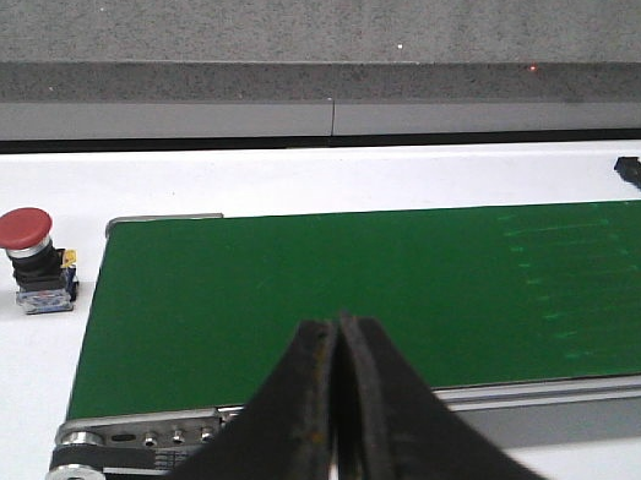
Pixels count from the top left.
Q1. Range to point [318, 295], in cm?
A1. 37.7 centimetres

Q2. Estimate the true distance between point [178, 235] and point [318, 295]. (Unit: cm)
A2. 10.8 centimetres

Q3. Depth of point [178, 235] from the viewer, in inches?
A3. 16.2 inches

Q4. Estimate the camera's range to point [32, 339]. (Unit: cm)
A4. 43.3 centimetres

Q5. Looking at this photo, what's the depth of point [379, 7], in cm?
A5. 63.6 centimetres

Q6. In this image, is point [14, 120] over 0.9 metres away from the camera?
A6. nope

